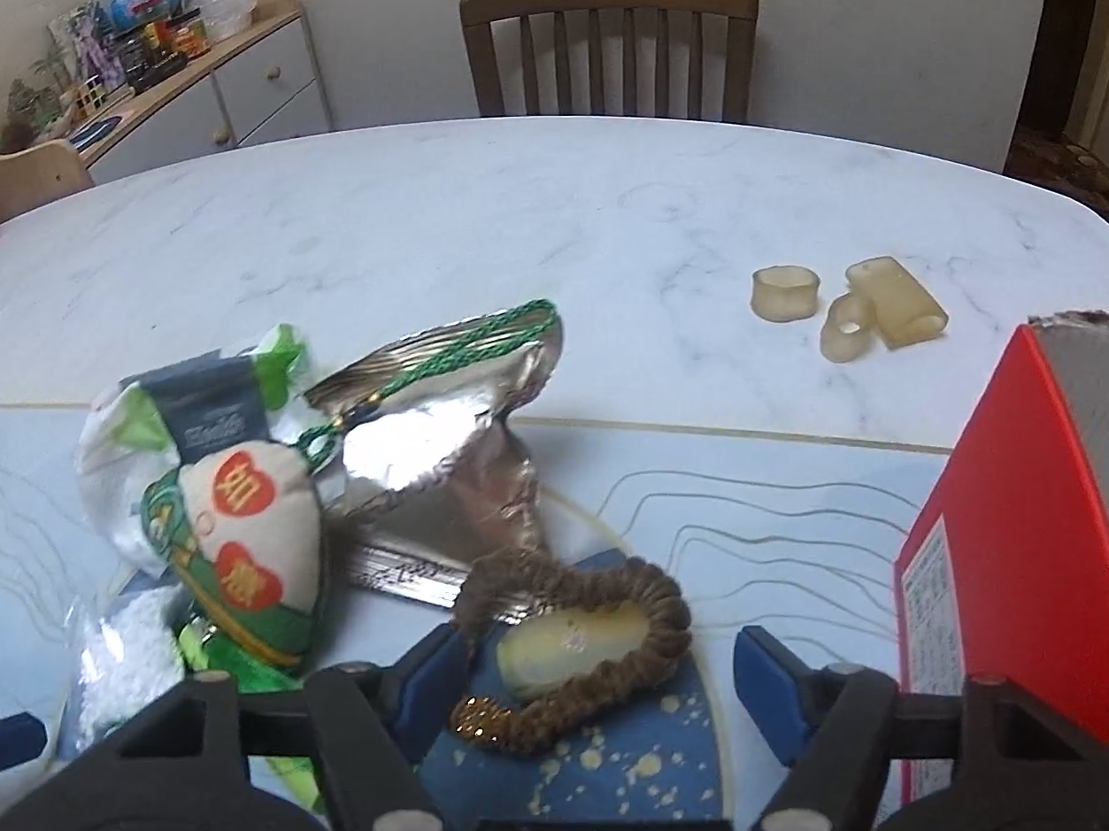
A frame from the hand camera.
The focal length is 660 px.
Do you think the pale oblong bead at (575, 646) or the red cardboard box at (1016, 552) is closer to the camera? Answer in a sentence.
Depth-wise, of the pale oblong bead at (575, 646) and the red cardboard box at (1016, 552), the nearer is the red cardboard box.
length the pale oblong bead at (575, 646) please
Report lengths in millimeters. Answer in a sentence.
The physical length of the pale oblong bead at (575, 646) comes to roughly 44 mm.
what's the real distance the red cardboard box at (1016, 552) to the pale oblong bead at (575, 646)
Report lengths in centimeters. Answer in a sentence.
The segment joining the red cardboard box at (1016, 552) and the pale oblong bead at (575, 646) has a length of 12 cm.
